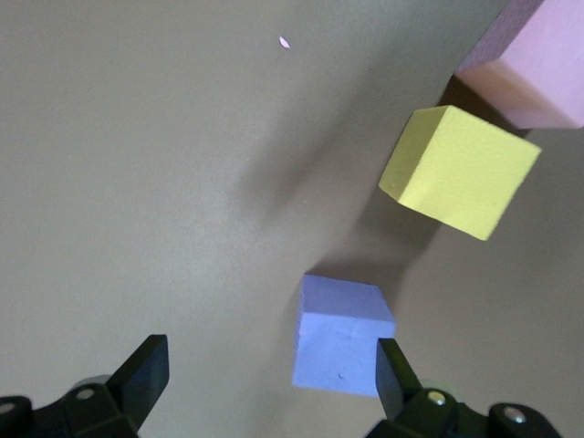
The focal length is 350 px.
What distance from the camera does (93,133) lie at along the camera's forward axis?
0.264 meters

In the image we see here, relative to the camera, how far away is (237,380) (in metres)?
0.316

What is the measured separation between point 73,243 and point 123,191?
64 mm

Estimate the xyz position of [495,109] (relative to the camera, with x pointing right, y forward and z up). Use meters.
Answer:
(0.143, 0.251, 0.081)

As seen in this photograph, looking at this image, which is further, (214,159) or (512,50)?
(214,159)

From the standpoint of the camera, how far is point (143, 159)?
0.267 metres

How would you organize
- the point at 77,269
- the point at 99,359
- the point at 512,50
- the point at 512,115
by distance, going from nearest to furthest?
the point at 512,50
the point at 512,115
the point at 77,269
the point at 99,359

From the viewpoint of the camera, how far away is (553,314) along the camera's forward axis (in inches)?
11.38

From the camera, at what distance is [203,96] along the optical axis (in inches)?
10.01

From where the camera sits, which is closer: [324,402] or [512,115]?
[512,115]

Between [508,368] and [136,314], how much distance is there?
0.324 m

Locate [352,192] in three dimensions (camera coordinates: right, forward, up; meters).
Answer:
(0.044, 0.269, 0.023)

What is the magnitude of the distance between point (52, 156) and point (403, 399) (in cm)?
29.1

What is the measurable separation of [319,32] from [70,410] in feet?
0.805

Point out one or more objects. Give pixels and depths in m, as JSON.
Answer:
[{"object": "purple cube", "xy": [340, 332], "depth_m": 0.236}]

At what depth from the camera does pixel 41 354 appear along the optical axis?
315mm

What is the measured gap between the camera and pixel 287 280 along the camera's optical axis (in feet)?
0.950

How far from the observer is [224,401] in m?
0.322
